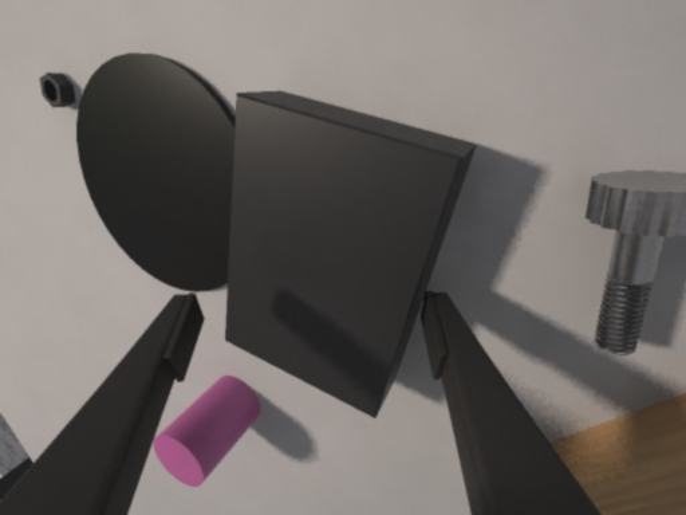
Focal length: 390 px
<question>If I'm looking through this camera, how far away is the cylinder located at (207, 431)?</question>
<answer>Around 7.1 in.</answer>
<question>If I'm looking through this camera, how far away is the point at (36, 8)?</question>
<answer>Around 6.7 in.</answer>
<question>If I'm looking through this camera, how far away is the point at (98, 260)?</question>
<answer>Around 8.8 in.</answer>
